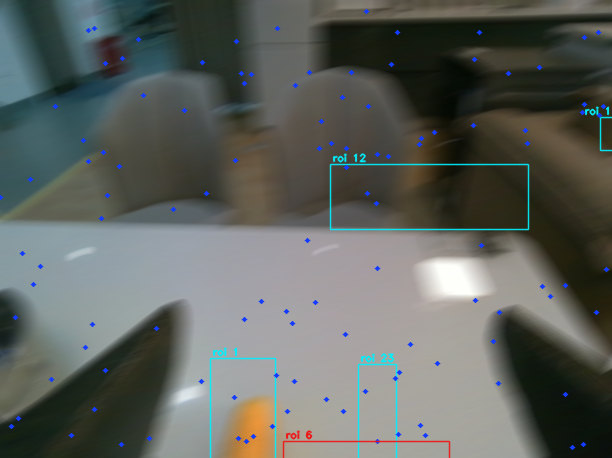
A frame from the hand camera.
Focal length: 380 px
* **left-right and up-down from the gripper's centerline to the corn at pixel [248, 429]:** left by 6 cm; down by 28 cm
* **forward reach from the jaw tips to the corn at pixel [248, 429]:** 15 cm
